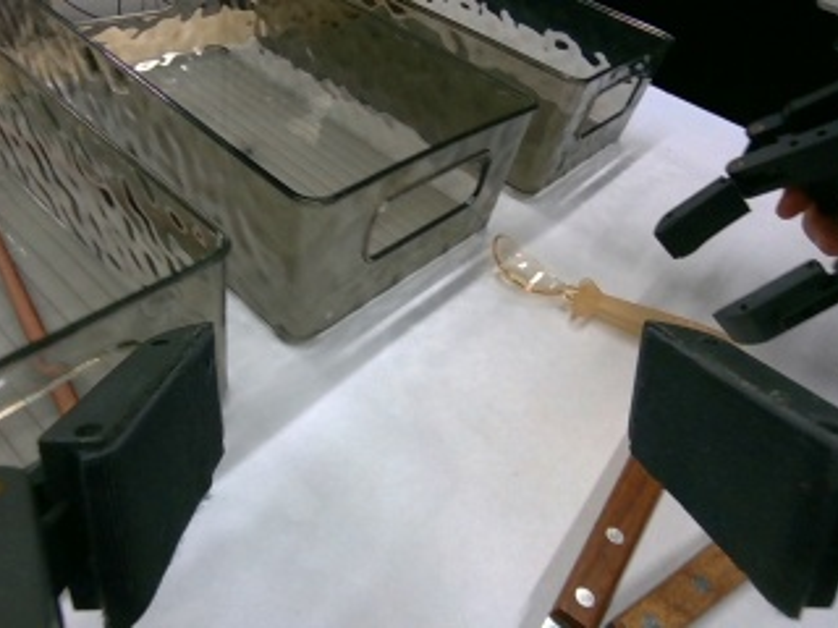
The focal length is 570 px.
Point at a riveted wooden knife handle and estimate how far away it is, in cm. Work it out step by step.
Pixel: (585, 597)
Opposite edges: (588, 537), (629, 556)
Size in the image = √((629 - 588)² + (556 - 537)²) = 45 px
Real size ≈ 1.4 cm
Depth = focal length × real size / size in the image = 570 × 1.4 / 45 = 17.7 cm
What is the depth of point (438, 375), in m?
0.246
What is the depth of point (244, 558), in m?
0.180
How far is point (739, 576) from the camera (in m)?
0.194
